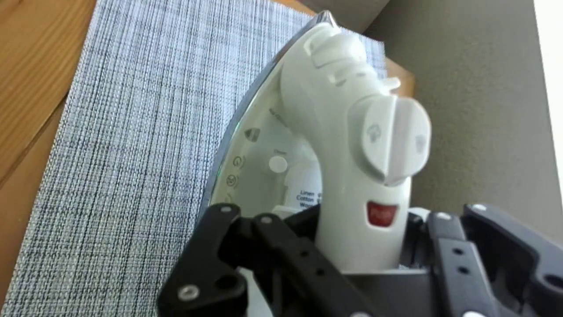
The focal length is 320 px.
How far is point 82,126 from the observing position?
9.77 inches

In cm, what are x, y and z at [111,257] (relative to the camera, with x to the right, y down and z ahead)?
(-12.1, 6.8, 22.6)

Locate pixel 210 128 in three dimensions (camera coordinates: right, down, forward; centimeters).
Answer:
(-6.7, -3.0, 29.3)

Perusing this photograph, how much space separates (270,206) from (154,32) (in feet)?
0.746

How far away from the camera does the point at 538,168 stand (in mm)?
339

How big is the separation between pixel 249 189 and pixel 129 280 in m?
0.123

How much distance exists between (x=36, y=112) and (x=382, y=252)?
0.855 ft

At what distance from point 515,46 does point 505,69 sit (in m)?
0.030

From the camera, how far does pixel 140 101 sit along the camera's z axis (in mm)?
275

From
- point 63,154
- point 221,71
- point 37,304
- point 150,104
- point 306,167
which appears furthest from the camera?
point 221,71

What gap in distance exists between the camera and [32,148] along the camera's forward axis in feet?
0.755

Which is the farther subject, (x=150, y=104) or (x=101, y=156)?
(x=150, y=104)

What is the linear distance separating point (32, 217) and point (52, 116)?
3.04 inches

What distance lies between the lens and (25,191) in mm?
219

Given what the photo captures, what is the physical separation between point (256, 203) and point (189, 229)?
0.105 m

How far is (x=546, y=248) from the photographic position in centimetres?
10.5

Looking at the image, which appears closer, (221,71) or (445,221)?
(445,221)

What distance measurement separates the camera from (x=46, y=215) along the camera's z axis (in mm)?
218

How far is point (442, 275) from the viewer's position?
0.088 meters

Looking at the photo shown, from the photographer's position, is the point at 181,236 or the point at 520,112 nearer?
the point at 181,236

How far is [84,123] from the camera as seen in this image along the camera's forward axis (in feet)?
0.818

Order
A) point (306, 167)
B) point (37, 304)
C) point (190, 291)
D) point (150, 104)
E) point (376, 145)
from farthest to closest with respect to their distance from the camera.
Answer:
point (150, 104)
point (37, 304)
point (306, 167)
point (376, 145)
point (190, 291)

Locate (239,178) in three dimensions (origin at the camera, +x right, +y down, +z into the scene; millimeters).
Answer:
(-24, 9, 176)
